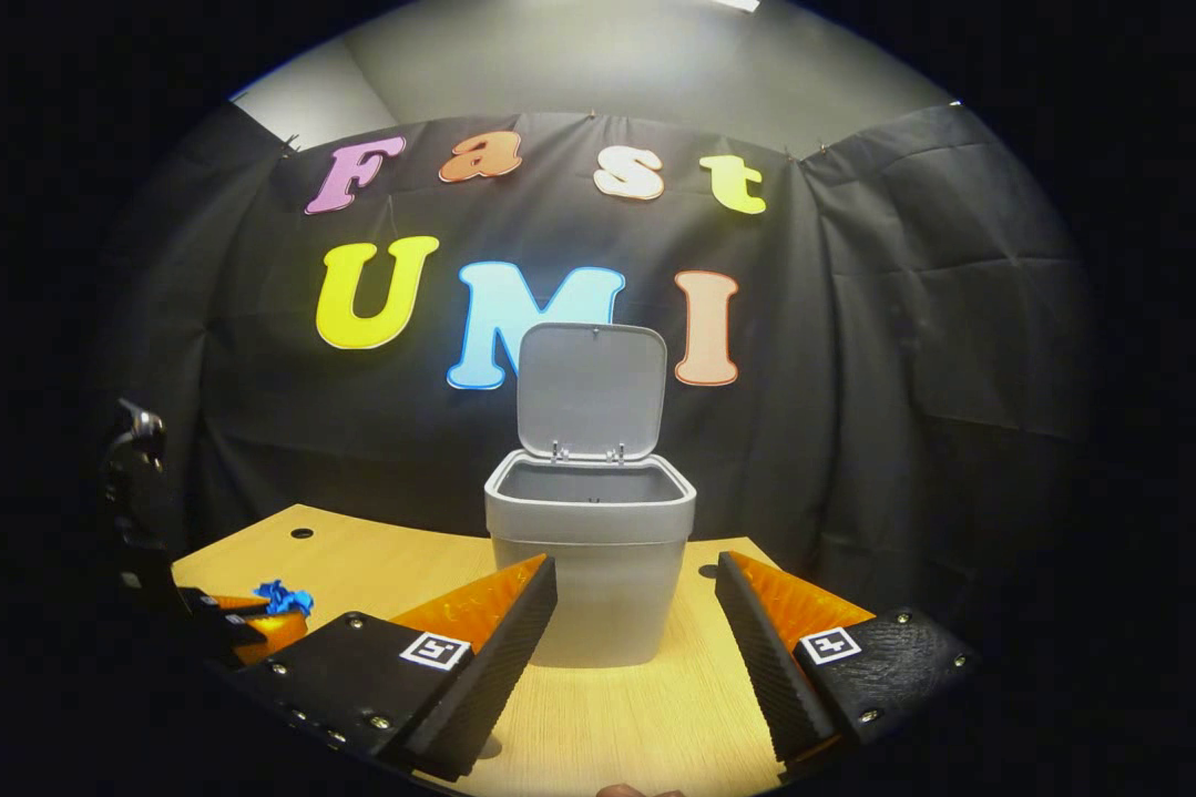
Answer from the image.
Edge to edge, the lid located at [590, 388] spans nineteen centimetres.
